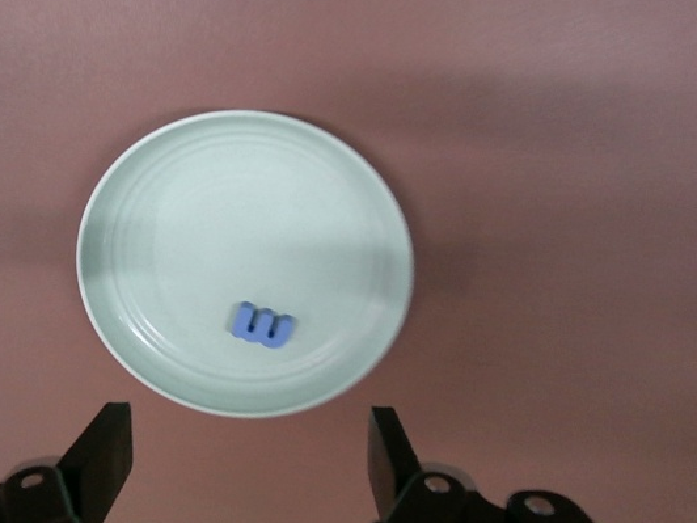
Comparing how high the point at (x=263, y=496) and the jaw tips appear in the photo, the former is lower.
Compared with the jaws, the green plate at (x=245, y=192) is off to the left.
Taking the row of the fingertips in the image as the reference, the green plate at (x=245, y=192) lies above it.
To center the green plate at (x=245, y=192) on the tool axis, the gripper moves 1 centimeter left and 8 centimeters up.
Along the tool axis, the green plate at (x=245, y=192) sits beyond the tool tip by 15 centimeters.
